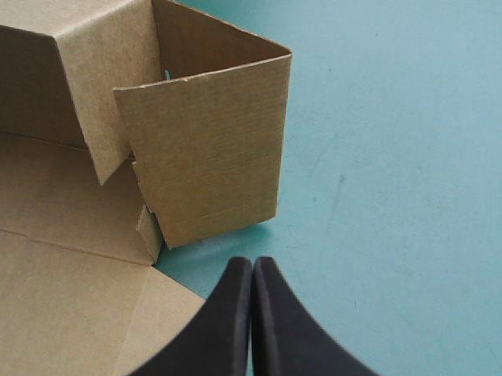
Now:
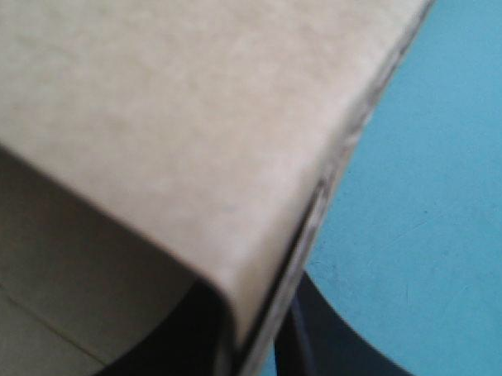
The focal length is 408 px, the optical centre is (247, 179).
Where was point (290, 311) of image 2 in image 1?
on the gripper
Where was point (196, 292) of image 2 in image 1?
on the gripper
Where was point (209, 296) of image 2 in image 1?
on the gripper
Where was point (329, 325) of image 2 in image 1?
on the gripper
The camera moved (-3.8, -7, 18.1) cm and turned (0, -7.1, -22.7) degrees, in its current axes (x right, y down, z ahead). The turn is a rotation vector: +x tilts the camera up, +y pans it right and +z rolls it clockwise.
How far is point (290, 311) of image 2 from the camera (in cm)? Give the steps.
In image 1: it moves with the camera, so can't triangulate
Depth: about 9.2 cm
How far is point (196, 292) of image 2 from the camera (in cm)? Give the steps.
In image 1: it moves with the camera, so can't triangulate
Depth: about 9.6 cm
